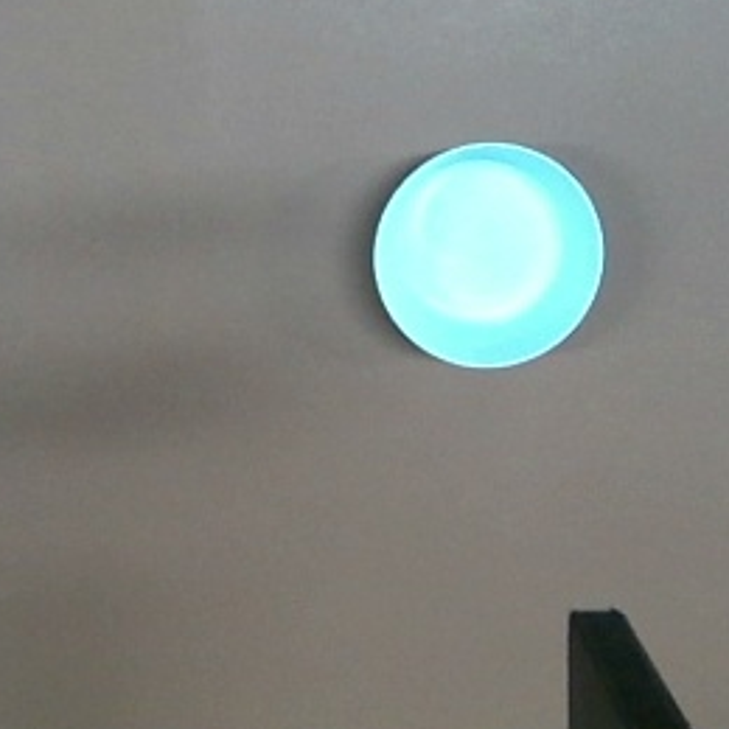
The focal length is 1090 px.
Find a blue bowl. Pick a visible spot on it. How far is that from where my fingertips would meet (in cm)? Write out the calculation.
Where the fingertips would meet: pixel (249, 632), depth ≈ 16.4 cm
Blue bowl: pixel (489, 259), depth ≈ 60.6 cm
Ahead = object depth - fingertip depth = 60.6 - 16.4 = 44.2 cm
Right of the fingertips ≈ 10.4 cm
Down from the fingertips ≈ -4.7 cm
Distance = sqrt(ahead^2 + right^2 + down^2) = sqrt(44.2^2 + 10.4^2 + (-4.7)^2) = 45.6 cm
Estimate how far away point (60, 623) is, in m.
0.655
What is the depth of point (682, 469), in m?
0.633
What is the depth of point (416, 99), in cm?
60.2
